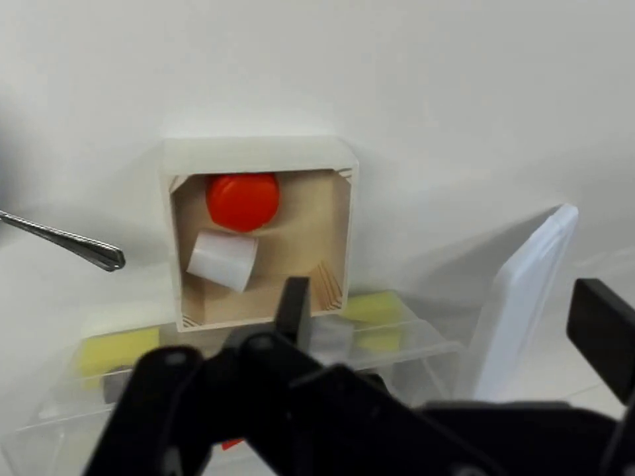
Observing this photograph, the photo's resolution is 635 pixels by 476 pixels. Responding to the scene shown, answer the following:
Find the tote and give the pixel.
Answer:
(428, 350)

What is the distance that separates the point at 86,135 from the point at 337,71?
0.18 meters

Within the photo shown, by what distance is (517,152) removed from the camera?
431 millimetres

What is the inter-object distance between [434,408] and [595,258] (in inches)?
20.22

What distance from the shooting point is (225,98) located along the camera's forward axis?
14.04 inches

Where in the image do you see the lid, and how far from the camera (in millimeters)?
[518,298], 390 millimeters

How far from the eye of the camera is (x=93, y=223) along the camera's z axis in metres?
0.38

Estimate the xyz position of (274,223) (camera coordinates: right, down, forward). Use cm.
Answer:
(-3.6, -1.2, 41.2)

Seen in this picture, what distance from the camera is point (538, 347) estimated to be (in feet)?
1.88

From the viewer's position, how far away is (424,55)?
1.213 feet

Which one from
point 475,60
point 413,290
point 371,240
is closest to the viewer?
point 475,60

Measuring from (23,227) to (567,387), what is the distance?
25.12 inches

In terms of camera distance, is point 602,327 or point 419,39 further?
point 419,39

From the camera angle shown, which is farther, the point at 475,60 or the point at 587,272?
the point at 587,272

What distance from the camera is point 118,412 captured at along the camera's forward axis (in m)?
0.09

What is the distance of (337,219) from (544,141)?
0.21 metres

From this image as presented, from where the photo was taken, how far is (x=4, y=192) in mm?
358

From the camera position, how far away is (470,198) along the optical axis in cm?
44.5

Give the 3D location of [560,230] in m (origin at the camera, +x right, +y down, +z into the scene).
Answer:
(0.218, -0.007, 0.423)
